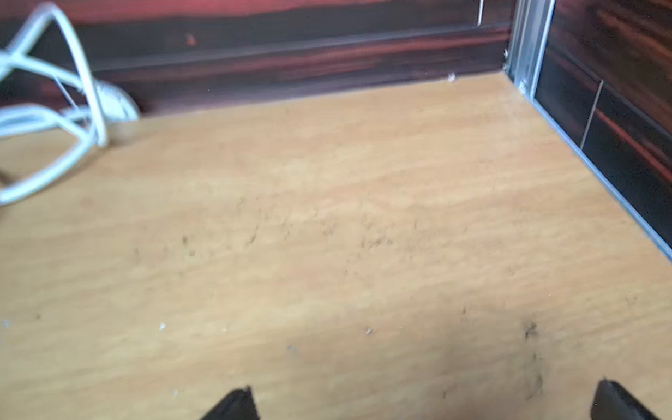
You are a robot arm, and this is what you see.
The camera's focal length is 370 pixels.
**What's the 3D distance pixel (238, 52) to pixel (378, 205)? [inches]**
9.5 inches

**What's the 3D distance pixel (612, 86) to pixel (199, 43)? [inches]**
16.4 inches

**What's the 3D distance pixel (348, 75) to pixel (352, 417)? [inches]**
13.9 inches

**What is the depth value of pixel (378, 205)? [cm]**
28.6 centimeters

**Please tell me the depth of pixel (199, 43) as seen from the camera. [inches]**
16.1 inches

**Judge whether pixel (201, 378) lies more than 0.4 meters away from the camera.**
No

